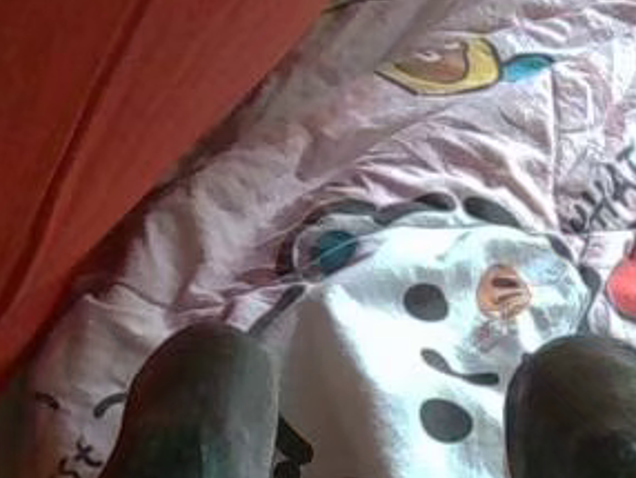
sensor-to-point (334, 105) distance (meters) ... 0.46
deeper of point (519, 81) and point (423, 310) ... point (519, 81)
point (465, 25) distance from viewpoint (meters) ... 0.52
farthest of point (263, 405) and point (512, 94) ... point (512, 94)
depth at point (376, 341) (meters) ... 0.33
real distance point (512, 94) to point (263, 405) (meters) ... 0.36
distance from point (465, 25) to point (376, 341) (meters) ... 0.25
